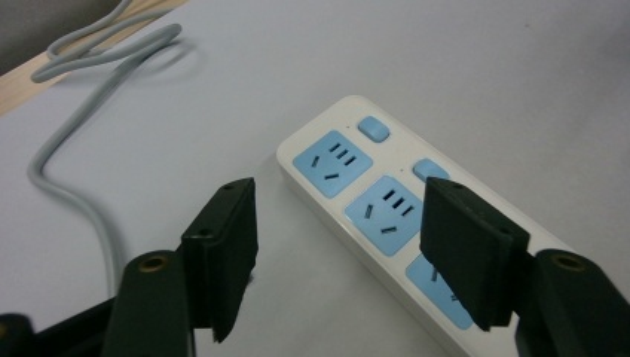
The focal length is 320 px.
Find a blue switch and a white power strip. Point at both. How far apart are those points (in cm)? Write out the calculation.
Blue switch: at (373, 128), depth ≈ 19.1 cm
White power strip: at (357, 164), depth ≈ 18.1 cm
Offset across the image ≈ 2.4 cm
Depth offset = 19.1 − 18.1 = 1.0 cm
Total distance = √(offset across the image² + depth offset²) = √(2.4² + 1.0²) = 2.6 cm
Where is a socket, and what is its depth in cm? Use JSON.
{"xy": [333, 161], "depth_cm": 18.4}
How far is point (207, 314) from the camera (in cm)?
7.3
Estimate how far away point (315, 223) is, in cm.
19.8
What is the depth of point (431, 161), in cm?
17.8
